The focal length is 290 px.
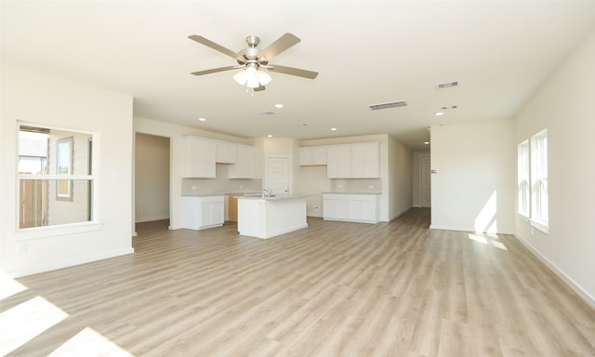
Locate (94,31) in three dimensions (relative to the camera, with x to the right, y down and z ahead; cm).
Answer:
(-193, -140, 273)

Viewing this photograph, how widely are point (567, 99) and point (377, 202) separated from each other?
210 inches

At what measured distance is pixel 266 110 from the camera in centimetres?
568

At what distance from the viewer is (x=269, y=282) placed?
3.46 m

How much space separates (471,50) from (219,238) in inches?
207

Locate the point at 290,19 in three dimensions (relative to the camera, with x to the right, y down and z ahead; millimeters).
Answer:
(-61, -1388, 2504)

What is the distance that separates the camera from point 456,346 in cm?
211

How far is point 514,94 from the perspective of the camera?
462cm

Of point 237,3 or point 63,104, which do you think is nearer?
point 237,3

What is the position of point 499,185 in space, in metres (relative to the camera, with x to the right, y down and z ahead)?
(4.55, 0.16, 6.47)

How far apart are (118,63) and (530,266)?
19.9 ft

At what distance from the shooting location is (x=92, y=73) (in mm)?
3809

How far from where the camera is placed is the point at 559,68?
3525mm

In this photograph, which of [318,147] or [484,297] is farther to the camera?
[318,147]

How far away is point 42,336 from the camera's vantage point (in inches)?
88.4

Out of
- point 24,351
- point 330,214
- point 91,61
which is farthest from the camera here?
point 330,214

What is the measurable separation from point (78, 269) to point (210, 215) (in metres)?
3.59

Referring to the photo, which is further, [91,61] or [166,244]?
[166,244]

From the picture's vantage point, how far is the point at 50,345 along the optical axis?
2.12 m

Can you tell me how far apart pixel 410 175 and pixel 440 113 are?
21.9ft

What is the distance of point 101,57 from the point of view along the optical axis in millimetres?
3297

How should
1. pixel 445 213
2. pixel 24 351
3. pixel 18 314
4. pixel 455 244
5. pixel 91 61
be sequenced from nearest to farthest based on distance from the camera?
pixel 24 351
pixel 18 314
pixel 91 61
pixel 455 244
pixel 445 213

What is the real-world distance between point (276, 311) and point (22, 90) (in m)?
4.14
